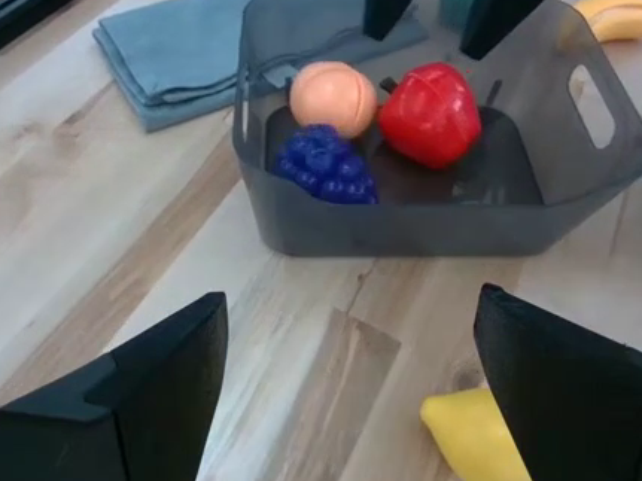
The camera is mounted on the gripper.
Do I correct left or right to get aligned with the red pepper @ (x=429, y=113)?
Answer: Right
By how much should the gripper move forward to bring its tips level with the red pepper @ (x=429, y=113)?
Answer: 7.3 inches
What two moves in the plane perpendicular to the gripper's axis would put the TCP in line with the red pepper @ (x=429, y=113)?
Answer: 2.4 inches right, 0.9 inches up
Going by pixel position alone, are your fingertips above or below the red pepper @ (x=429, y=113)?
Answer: Below
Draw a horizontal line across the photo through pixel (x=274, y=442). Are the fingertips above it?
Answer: Yes
